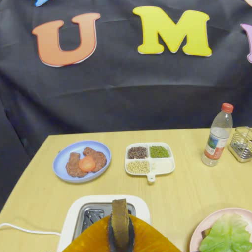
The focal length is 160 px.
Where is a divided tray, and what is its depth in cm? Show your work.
Location: (150, 159)
Edges: (124, 162), (175, 162)
Size in pixels = 175 - 124 = 51 px
Real size ≈ 16.2 cm
Depth = focal length * real size / size in pixels = 160 * 16.2 / 51 = 50.8 cm
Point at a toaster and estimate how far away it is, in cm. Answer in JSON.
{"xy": [102, 212], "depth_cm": 21.2}
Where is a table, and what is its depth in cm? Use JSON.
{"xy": [181, 192], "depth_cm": 40.7}
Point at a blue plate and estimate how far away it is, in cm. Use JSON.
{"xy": [62, 160], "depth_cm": 52.8}
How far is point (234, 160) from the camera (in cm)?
49.0
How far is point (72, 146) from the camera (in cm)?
57.7
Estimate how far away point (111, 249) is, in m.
0.080
